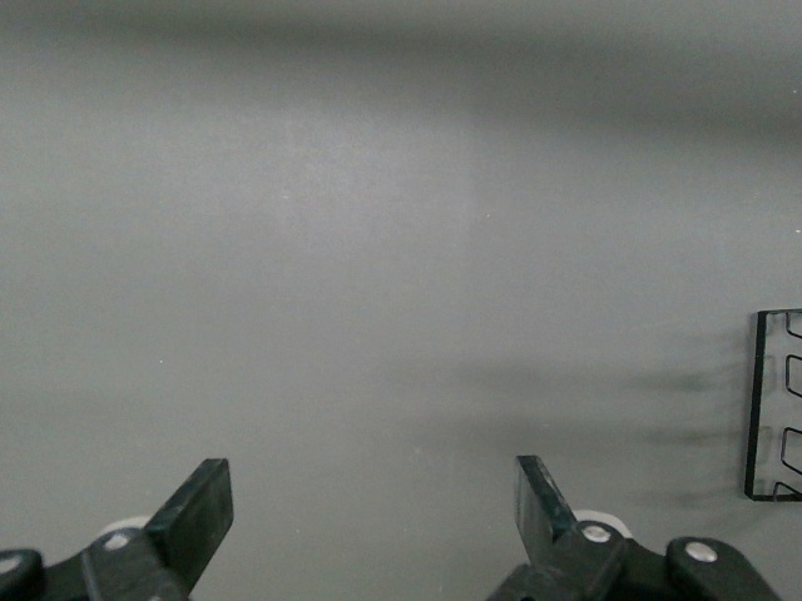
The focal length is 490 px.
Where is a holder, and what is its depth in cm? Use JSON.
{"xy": [777, 407], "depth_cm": 55.8}
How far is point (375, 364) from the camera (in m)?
0.575
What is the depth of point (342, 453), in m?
0.589
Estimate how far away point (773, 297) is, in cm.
54.9
